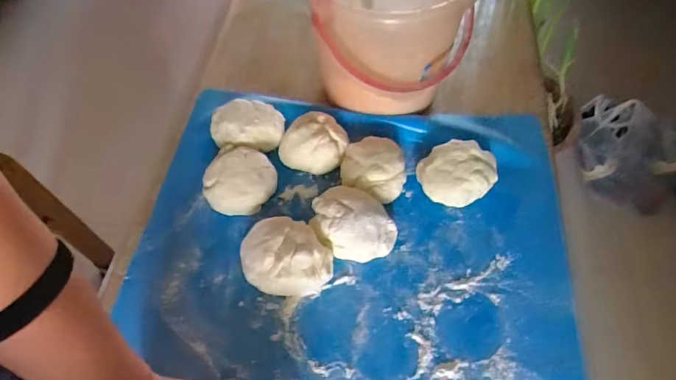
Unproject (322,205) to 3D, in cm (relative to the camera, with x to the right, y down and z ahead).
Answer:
(-1.8, 1.7, 49.9)

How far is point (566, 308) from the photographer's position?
17.90 inches

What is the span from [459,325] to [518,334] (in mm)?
60

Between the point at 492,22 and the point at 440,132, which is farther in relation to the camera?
the point at 492,22

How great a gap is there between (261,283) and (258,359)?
0.075 m

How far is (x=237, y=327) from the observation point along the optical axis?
0.464 m

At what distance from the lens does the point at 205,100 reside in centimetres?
59.7

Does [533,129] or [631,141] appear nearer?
[533,129]

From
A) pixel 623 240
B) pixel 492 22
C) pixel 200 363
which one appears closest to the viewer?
pixel 200 363

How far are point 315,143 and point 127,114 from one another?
4.668 feet

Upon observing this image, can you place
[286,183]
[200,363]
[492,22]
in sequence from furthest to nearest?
[492,22]
[286,183]
[200,363]

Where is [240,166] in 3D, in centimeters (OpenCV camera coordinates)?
(-11.5, -2.8, 51.0)

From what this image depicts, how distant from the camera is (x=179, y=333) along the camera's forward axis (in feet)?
1.505

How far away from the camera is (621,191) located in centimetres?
103.0

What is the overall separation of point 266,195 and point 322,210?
7.6 cm

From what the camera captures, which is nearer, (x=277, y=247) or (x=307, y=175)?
(x=277, y=247)

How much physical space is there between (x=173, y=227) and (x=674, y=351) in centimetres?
106.9

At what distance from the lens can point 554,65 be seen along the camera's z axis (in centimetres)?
96.3

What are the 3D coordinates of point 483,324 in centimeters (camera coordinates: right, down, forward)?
(15.4, 14.2, 45.9)

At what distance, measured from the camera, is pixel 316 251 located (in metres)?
0.463

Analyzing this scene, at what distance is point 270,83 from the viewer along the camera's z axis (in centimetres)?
69.0

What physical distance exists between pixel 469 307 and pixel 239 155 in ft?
1.038

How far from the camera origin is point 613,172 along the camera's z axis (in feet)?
3.371
